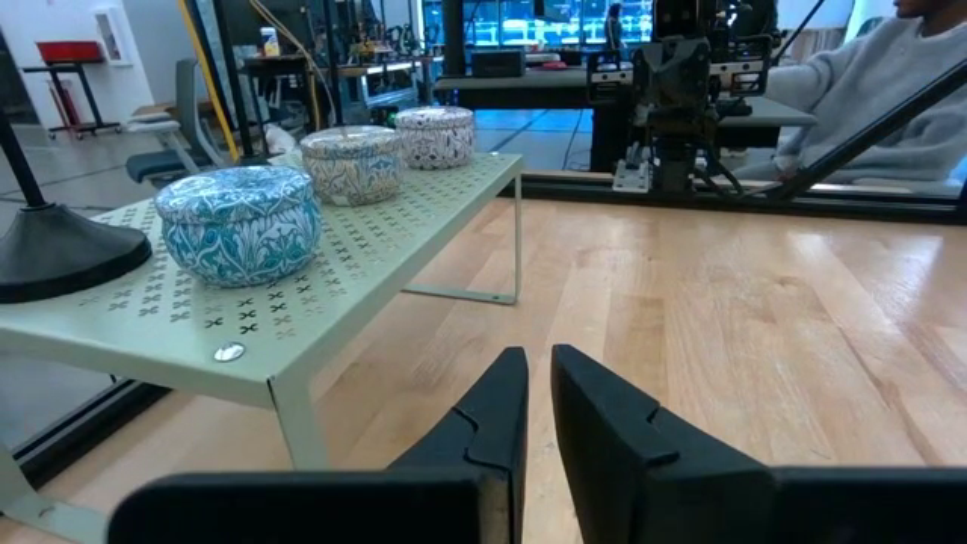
Query: Let me know the depth of the round blue patterned jar seen at (x=239, y=212). (Unit: inches)
Result: 7.2
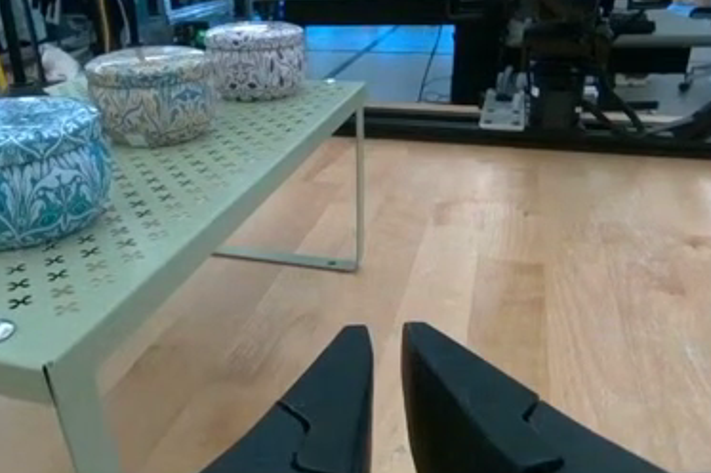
Query: Let me know the depth of the round blue patterned jar seen at (x=8, y=157). (Unit: inches)
Result: 7.2
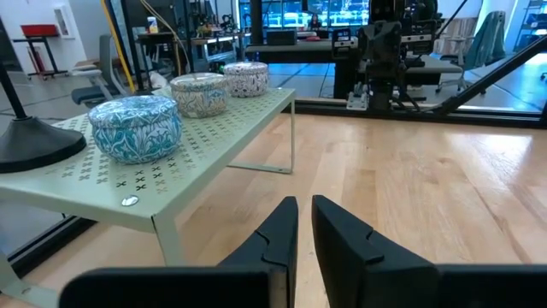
Query: Let me know the depth of the round blue patterned jar seen at (x=135, y=122). (Unit: inches)
Result: 7.2
